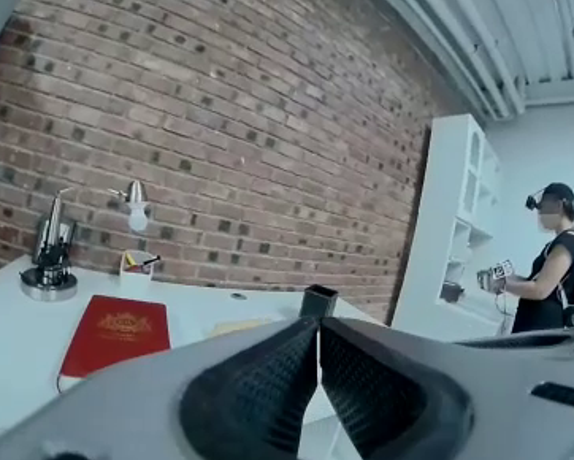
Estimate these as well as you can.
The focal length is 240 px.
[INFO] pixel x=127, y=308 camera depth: 47cm.
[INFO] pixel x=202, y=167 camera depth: 79cm.
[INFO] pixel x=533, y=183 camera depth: 149cm.
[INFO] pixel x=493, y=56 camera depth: 105cm.
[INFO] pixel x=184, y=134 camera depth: 74cm.
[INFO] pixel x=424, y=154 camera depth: 139cm.
